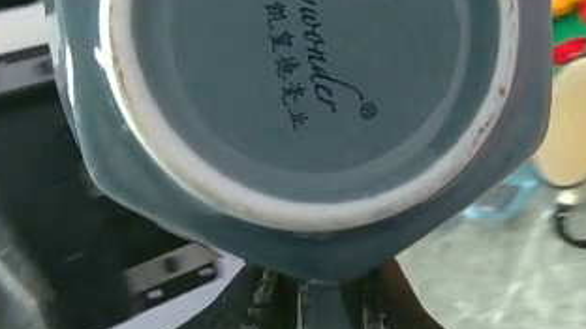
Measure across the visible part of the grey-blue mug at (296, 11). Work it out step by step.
Real span: about 5.5 cm
Edges: (54, 20), (547, 2)
Span in the image = sqrt((547 - 54)^2 + (20 - 2)^2) = 493 px
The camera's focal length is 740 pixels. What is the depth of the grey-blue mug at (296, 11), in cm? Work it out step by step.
Distance = focal length * real span / span in the image = 740 * 5.5 / 493 = 8.3 cm
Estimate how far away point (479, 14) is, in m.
0.083
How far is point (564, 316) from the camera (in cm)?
56.5
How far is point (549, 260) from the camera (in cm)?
59.6
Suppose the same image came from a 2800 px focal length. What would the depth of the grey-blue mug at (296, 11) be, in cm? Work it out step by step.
Distance = focal length * real span / span in the image = 2800 * 5.5 / 493 = 31.2 cm
